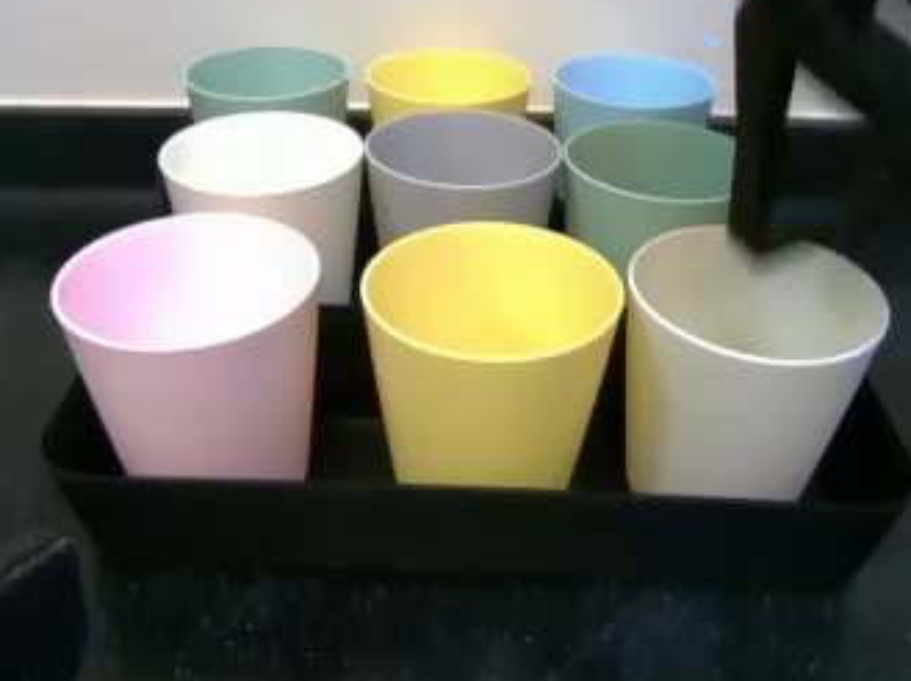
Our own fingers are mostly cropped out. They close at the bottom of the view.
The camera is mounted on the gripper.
Prompt: Distance from the jaw tips to the black tray located at column 458, row 516 along the approach axis in inches? Digits only.
Response: 5.4

Prompt: Would you say the black tray located at column 458, row 516 is left or right of the gripper?
Response: left

Prompt: The cream cup located at column 754, row 366, left or right of the fingertips, and how much in inches?
Response: right 2.6

Prompt: How far ahead of the fingertips is the cream cup located at column 754, row 366, measured along the gripper's pointing direction in inches? Digits only.
Response: 5.5

